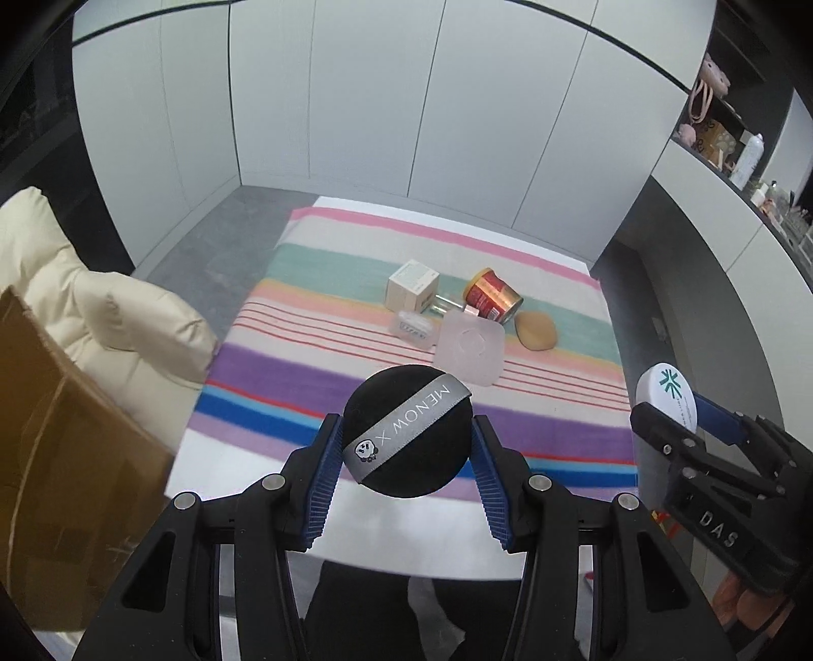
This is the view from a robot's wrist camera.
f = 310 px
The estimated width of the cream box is 2.5 inches.
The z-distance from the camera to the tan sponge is 15.7 inches.
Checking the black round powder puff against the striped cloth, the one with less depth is the black round powder puff.
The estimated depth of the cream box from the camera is 13.9 inches.
